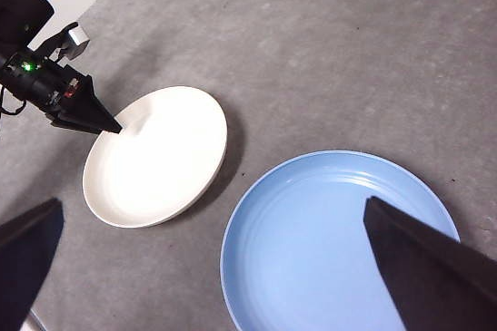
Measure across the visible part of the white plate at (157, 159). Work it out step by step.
Physical span ≈ 19.5 cm
Opposite edges: (102, 220), (210, 96)
Span in pixels = √((210 − 102)² + (220 − 96)²) = 164 px
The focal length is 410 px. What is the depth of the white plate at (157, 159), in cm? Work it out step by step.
Distance from the camera = focal length × physical span ÷ span in pixels = 410 × 19.5 ÷ 164 = 48.8 cm
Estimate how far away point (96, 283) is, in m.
0.453
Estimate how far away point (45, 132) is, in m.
0.658
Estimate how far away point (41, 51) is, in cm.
48.1
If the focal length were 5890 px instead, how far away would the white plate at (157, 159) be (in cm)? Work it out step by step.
Distance from the camera = focal length × physical span ÷ span in pixels = 5890 × 19.5 ÷ 164 = 700.3 cm
